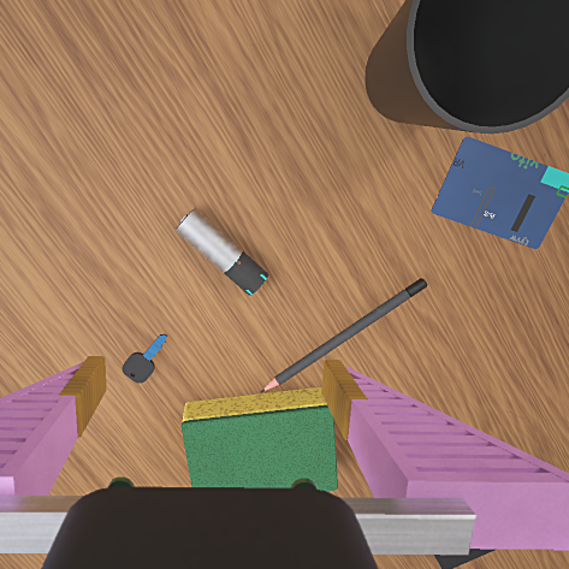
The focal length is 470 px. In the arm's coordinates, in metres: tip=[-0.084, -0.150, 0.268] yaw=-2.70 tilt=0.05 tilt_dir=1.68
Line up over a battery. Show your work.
Battery: pixel (221, 252)
Where the gripper would land: (220, 269)
Gap right in the image ≈ 0.001 m
Gap up in the image ≈ 0.013 m
Image right, in the arm's axes = (cos(yaw), sin(yaw)) = (cos(-2.70), sin(-2.70)) = (-0.904, -0.427)
Image up, in the arm's axes = (-sin(yaw), cos(yaw)) = (0.427, -0.904)
Move = gap right · image right + gap up · image up = 0.001 · (-0.904, -0.427) + 0.013 · (0.427, -0.904) = (0.005, -0.012) m
New position = tip + move = (-0.084, -0.150) + (0.005, -0.012) = (-0.079, -0.162) m
Length of the move = √(0.005² + (-0.012)²) = 0.013 m
Lined up before moving (within 0.02 m)? 0.013 < 0.02, so yes
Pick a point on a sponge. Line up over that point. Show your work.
Sponge: pixel (261, 440)
Where the gripper would land: (220, 269)
Gap right in the image ≈ 0.033 m
Gap up in the image ≈ -0.124 m
Image right, in the arm's axes = (cos(yaw), sin(yaw)) = (cos(-2.70), sin(-2.70)) = (-0.904, -0.427)
Image up, in the arm's axes = (-sin(yaw), cos(yaw)) = (0.427, -0.904)
Move = gap right · image right + gap up · image up = 0.033 · (-0.904, -0.427) + (-0.124) · (0.427, -0.904) = (-0.083, 0.098) m
New position = tip + move = (-0.084, -0.150) + (-0.083, 0.098) = (-0.167, -0.052) m
Length of the move = √((-0.083)² + 0.098²) = 0.128 m
Lined up before moving (within 0.02 m)? 0.128 ≥ 0.02, so no
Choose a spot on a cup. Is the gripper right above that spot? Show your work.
Cup: pixel (485, 55)
Where the gripper would land: (220, 269)
Gap right in the image ≈ 0.150 m
Gap up in the image ≈ 0.135 m
Image right, in the arm's axes = (cos(yaw), sin(yaw)) = (cos(-2.70), sin(-2.70)) = (-0.904, -0.427)
Image up, in the arm's axes = (-sin(yaw), cos(yaw)) = (0.427, -0.904)
Move = gap right · image right + gap up · image up = 0.150 · (-0.904, -0.427) + 0.135 · (0.427, -0.904) = (-0.078, -0.186) m
New position = tip + move = (-0.084, -0.150) + (-0.078, -0.186) = (-0.162, -0.336) m
Length of the move = √((-0.078)² + (-0.186)²) = 0.202 m
Lined up (within 0.02 m)? 0.202 ≥ 0.02, so no
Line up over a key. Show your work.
Key: pixel (143, 361)
Where the gripper would land: (220, 269)
Gap right in the image ≈ -0.058 m
Gap up in the image ≈ -0.076 m
Image right, in the arm's axes = (cos(yaw), sin(yaw)) = (cos(-2.70), sin(-2.70)) = (-0.904, -0.427)
Image up, in the arm's axes = (-sin(yaw), cos(yaw)) = (0.427, -0.904)
Move = gap right · image right + gap up · image up = -0.058 · (-0.904, -0.427) + (-0.076) · (0.427, -0.904) = (0.020, 0.093) m
New position = tip + move = (-0.084, -0.150) + (0.020, 0.093) = (-0.064, -0.057) m
Length of the move = √(0.020² + 0.093²) = 0.095 m
Lined up before moving (within 0.02 m)? 0.095 ≥ 0.02, so no
